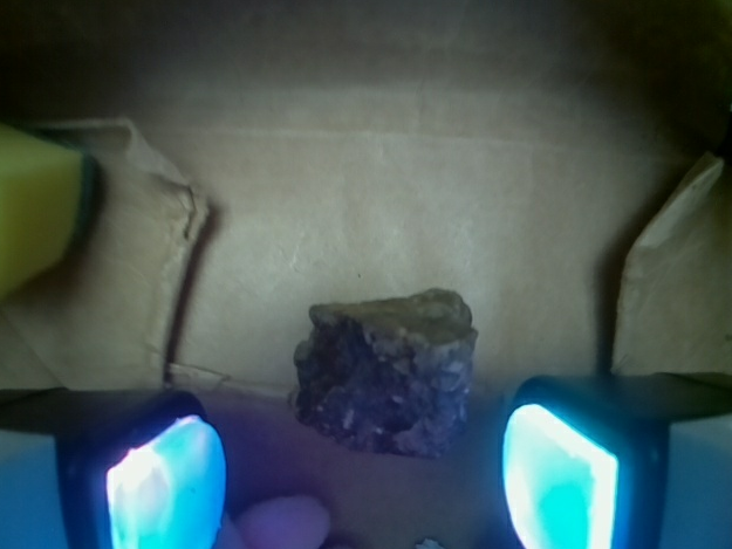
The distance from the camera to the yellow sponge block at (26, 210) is 5.7cm.
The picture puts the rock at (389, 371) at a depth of 6.6cm.
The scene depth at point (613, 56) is 9.4cm.
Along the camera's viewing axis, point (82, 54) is 7.8cm out.
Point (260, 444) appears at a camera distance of 8.5cm.
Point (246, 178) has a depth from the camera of 8.9cm.
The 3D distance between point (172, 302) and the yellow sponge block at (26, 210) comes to 3.4cm.
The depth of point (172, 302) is 8.4cm.
